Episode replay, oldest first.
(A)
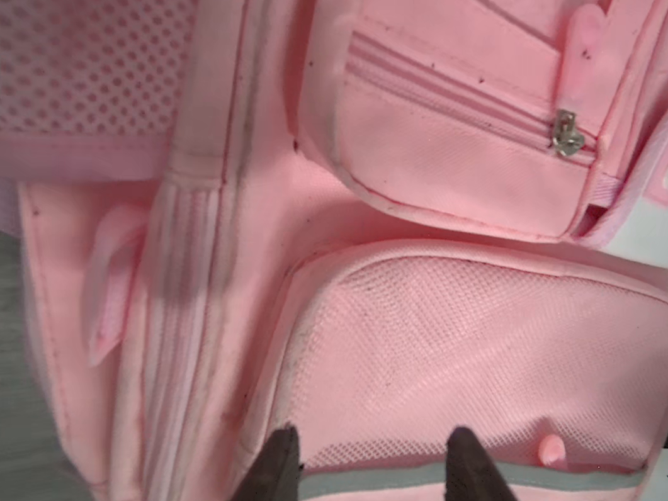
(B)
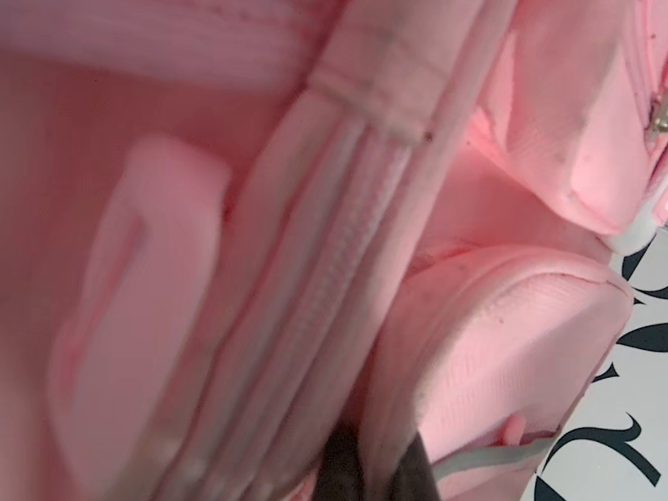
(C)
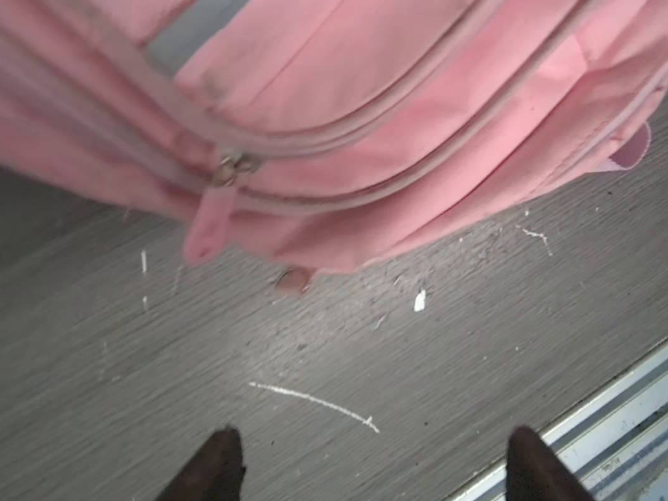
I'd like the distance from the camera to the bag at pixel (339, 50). 0.120 m
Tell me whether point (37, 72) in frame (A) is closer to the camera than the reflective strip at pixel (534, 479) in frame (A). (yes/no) Yes
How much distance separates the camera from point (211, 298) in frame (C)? 0.209 m
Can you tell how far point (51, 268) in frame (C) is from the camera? 0.193 m
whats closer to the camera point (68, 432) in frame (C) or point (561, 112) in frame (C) Point (561, 112) in frame (C)
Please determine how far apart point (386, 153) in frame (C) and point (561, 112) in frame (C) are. 0.080 m
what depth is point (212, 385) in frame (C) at 0.218 m
